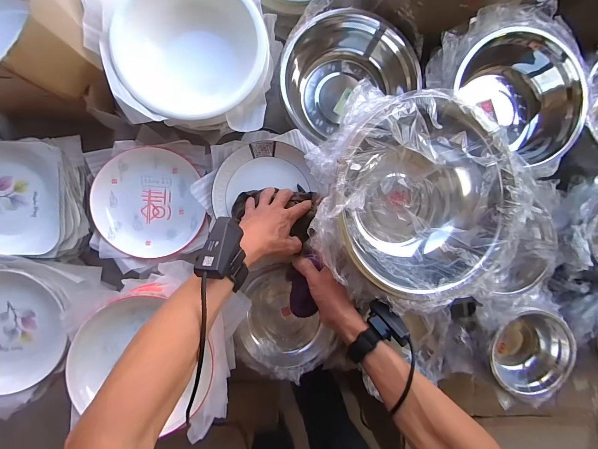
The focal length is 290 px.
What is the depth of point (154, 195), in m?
0.528
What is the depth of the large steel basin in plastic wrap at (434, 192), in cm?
44.0
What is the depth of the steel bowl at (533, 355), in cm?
59.8
